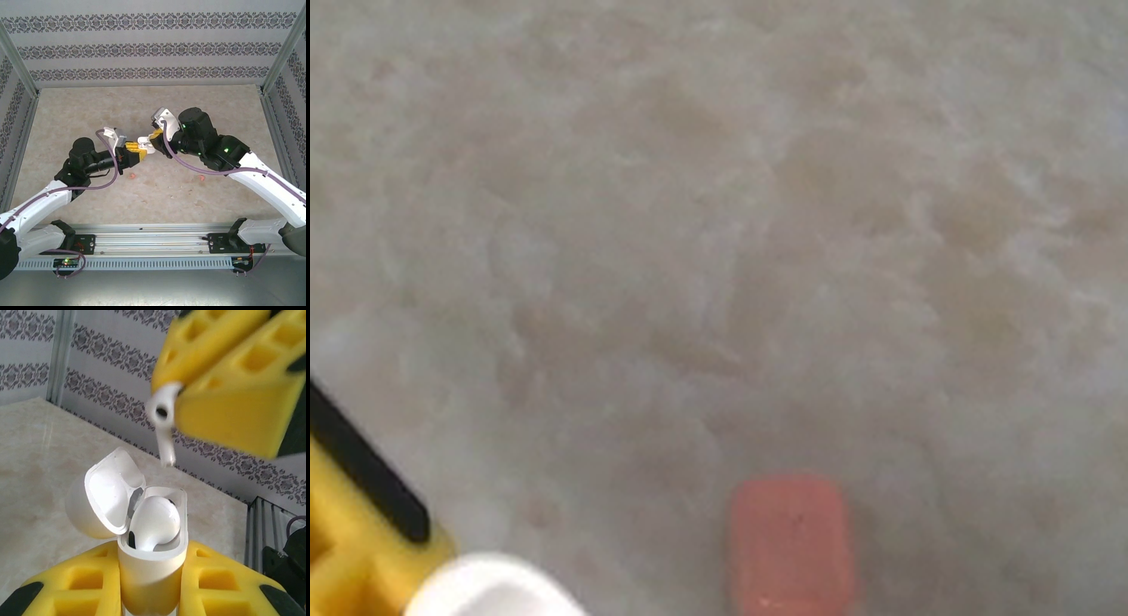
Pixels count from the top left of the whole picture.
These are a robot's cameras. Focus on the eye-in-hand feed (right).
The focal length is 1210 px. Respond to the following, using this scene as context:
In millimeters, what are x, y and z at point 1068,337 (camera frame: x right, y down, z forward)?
(149, 13, 519)

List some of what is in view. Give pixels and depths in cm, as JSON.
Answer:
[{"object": "desk", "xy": [1120, 379], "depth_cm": 50.5}]

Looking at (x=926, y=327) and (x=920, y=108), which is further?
(x=920, y=108)

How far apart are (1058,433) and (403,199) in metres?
0.30

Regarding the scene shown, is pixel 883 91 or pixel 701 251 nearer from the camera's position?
pixel 701 251

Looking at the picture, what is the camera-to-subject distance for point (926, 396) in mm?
496

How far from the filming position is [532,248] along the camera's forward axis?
1.769ft

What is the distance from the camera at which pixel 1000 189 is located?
0.57m

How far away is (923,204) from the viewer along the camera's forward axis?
0.56m

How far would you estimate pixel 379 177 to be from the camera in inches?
22.16

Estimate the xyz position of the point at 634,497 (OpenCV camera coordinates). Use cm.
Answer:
(-3.2, 7.3, 46.1)

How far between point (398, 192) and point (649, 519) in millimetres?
205

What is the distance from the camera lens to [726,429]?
482 mm

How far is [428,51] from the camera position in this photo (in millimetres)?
618

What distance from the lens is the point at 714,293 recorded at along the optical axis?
20.72 inches

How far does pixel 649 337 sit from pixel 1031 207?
191mm

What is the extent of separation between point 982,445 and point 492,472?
194 mm

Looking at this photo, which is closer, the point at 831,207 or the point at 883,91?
the point at 831,207
